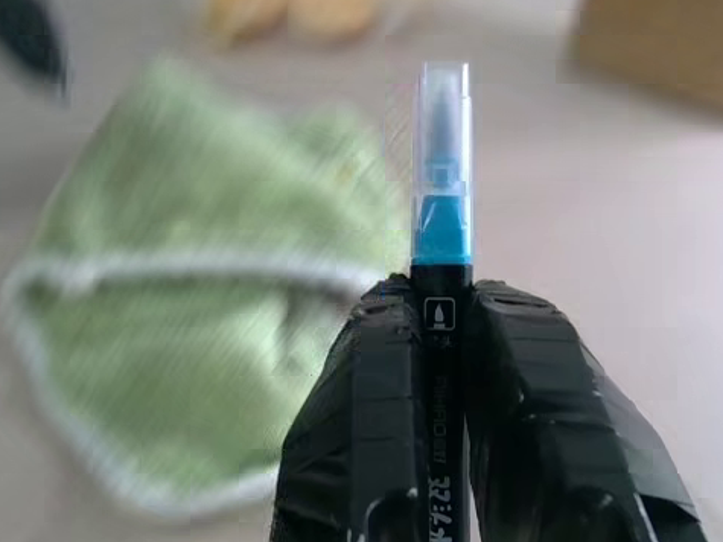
Query: which one is more distant the slim black pen at [442, 192] or the surface at [157, 98]
Result: the surface at [157, 98]
Query: From the camera's point of view, which is nearer: the surface at [177, 413] or the surface at [286, 148]?
Result: the surface at [177, 413]
Query: Of the surface at [489, 329] and the surface at [445, 213], which lies nearer to the camera?
Result: the surface at [489, 329]
Query: At what distance from the camera does the surface at [547, 402] appear?
Result: ~6 cm
Query: How far is the surface at [140, 288] from me, looking through this camera?
Result: ~24 cm
